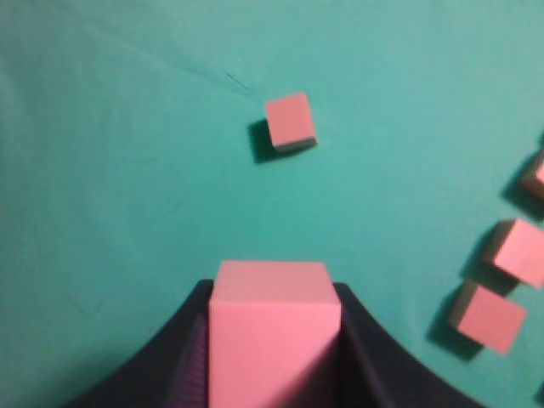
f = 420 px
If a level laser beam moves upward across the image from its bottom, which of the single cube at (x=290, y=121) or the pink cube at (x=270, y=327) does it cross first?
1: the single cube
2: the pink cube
2
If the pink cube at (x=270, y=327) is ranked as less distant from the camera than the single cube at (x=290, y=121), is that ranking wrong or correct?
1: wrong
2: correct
2
